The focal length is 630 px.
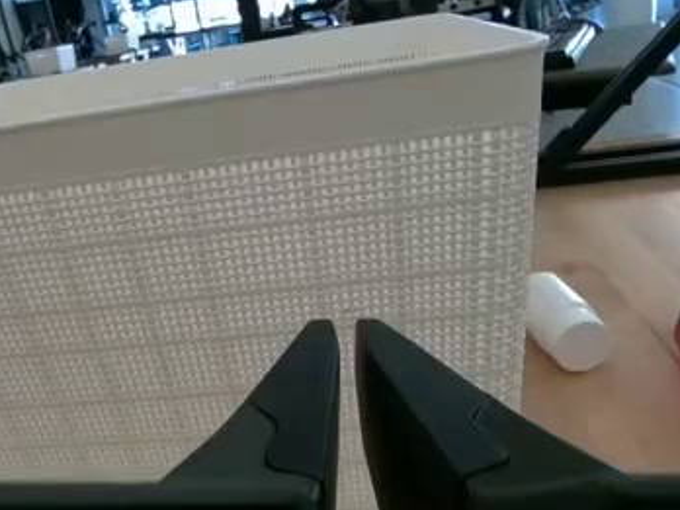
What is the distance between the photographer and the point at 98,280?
0.789 ft

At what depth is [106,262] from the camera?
0.778ft

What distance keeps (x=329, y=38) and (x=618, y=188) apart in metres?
0.403

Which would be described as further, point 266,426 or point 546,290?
point 546,290

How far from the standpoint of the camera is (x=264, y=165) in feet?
0.733

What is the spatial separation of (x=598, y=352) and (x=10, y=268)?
338 millimetres

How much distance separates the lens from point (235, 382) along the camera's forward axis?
10.38 inches

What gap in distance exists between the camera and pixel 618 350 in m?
0.428

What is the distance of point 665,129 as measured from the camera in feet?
2.623

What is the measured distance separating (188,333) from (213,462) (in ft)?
0.650

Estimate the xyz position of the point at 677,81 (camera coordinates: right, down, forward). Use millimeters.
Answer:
(412, -215, 806)

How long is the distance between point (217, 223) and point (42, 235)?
68 millimetres

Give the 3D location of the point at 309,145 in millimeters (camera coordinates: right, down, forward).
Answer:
(-11, -38, 221)

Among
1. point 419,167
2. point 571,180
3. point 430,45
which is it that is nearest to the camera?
point 419,167

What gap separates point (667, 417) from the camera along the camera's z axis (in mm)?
367

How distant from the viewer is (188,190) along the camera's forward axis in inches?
8.90

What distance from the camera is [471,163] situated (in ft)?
0.741

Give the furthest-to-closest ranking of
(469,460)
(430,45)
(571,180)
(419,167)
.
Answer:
(571,180)
(430,45)
(419,167)
(469,460)

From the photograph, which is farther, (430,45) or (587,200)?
(587,200)

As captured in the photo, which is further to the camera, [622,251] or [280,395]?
[622,251]

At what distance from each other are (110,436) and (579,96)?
92.4 cm

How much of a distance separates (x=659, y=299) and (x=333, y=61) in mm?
292

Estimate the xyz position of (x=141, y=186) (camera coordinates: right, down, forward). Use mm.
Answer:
(-73, -25, 224)
